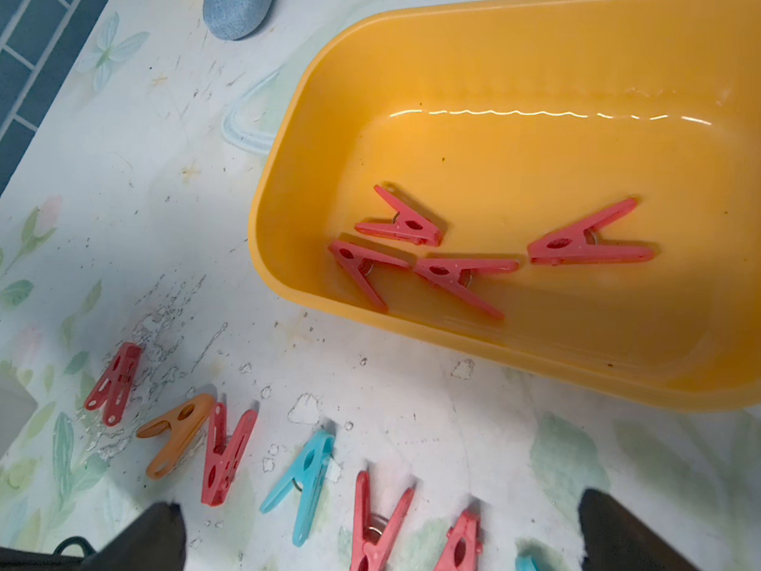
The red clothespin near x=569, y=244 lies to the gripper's right.
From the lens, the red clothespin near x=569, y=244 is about 21.4 centimetres away.
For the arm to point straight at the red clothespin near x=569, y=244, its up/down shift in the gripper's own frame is 0.8 centimetres up.
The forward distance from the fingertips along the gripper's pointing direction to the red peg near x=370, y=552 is 6.5 centimetres.
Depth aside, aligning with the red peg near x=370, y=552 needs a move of 0.1 centimetres left and 11.8 centimetres down.
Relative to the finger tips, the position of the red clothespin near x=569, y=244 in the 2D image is higher.
